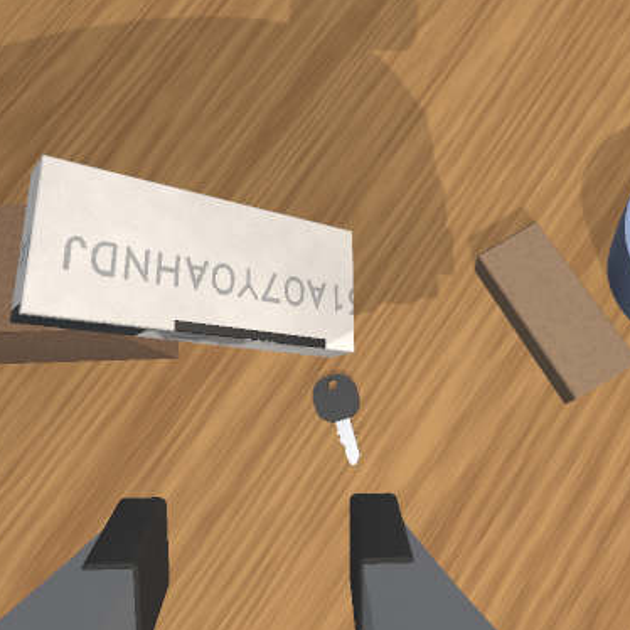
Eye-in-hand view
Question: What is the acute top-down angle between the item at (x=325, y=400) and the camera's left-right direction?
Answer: approximately 75°

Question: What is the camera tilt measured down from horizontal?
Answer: approximately 74°

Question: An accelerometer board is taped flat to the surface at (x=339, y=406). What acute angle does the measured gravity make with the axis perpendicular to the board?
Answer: approximately 0°

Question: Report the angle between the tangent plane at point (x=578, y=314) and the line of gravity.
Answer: approximately 90°

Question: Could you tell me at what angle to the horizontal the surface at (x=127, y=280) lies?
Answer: approximately 45°

